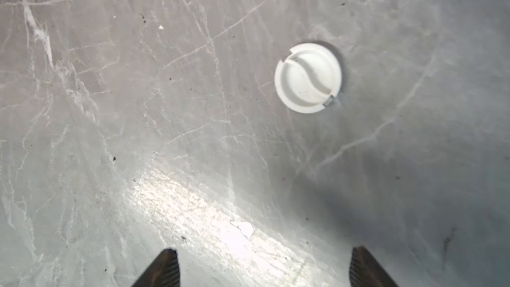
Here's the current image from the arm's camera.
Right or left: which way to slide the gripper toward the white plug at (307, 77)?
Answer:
Pretty sure it's right.
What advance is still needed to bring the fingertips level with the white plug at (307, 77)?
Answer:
Looks like 8.4 centimeters.
